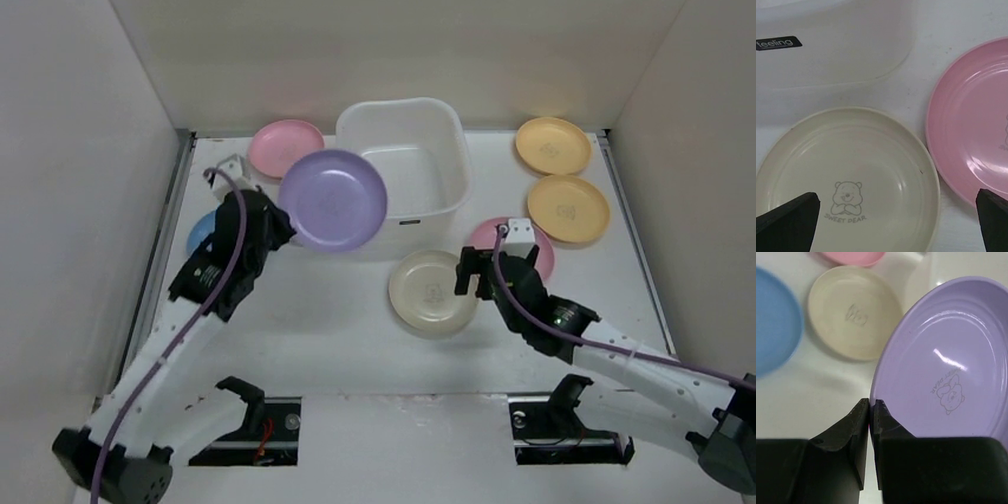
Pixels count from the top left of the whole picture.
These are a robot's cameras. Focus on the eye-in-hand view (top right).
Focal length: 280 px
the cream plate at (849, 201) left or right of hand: Left
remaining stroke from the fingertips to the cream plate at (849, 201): 77mm
